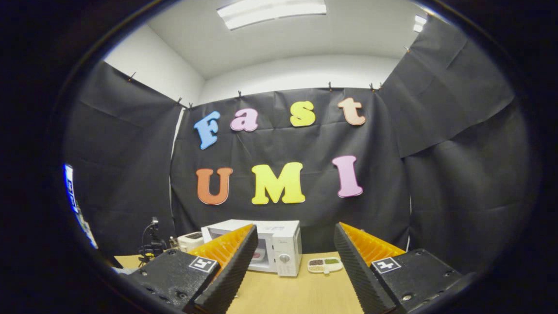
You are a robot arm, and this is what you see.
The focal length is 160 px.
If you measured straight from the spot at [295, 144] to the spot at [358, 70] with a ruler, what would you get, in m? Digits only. 1.56
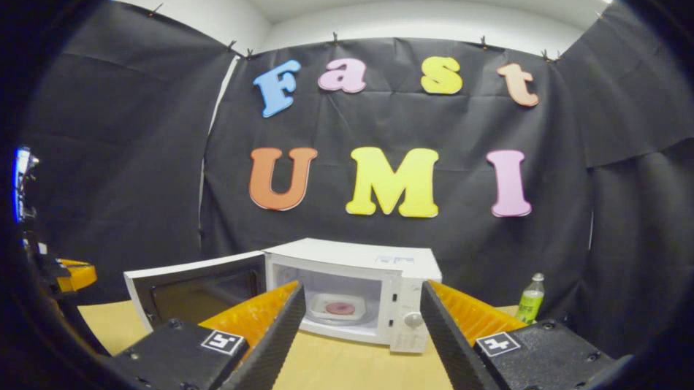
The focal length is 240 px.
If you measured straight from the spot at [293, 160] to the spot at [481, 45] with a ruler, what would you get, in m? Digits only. 1.16
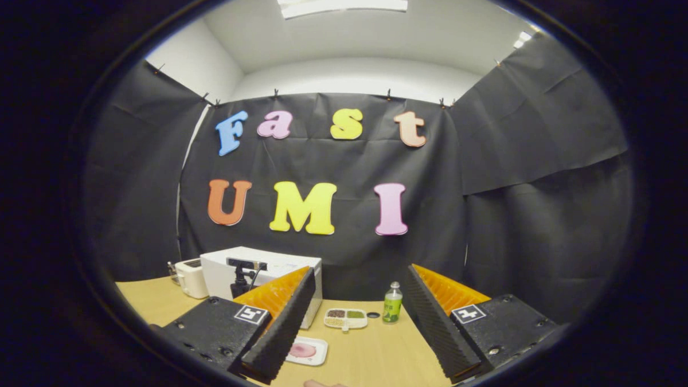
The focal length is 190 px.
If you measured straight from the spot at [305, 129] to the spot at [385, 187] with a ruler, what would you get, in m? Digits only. 0.61
